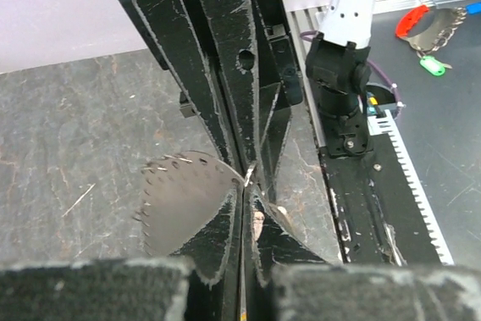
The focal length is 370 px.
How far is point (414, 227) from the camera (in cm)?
48.4
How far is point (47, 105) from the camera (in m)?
0.74
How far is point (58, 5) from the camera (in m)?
0.76
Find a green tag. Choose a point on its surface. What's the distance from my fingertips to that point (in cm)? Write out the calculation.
Where the fingertips would meet: pixel (243, 192), depth ≈ 14.9 cm
Green tag: pixel (430, 64), depth ≈ 65.4 cm
Ahead = object depth - fingertip depth = 65.4 - 14.9 = 50.5 cm
Right of the fingertips ≈ 33.0 cm
Down from the fingertips ≈ -16.6 cm
Distance = sqrt(ahead^2 + right^2 + down^2) = sqrt(50.5^2 + 33.0^2 + (-16.6)^2) = 62.6 cm
